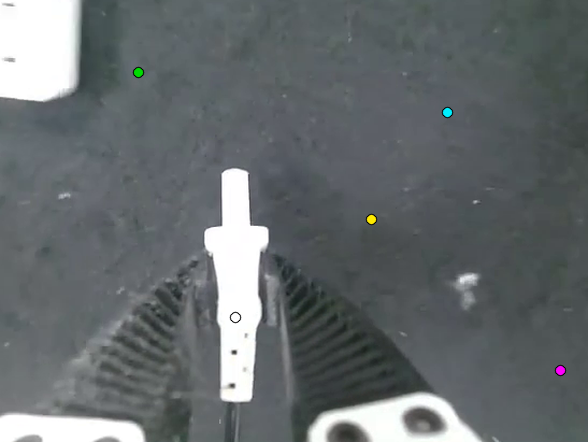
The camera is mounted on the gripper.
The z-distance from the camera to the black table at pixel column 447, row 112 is 0.141 meters.
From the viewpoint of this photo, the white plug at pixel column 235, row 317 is 0.123 meters away.
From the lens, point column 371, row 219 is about 0.150 meters away.
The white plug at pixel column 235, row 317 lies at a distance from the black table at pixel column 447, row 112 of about 0.082 meters.
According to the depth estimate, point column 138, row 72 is 0.128 meters from the camera.
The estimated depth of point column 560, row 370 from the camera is 0.176 meters.
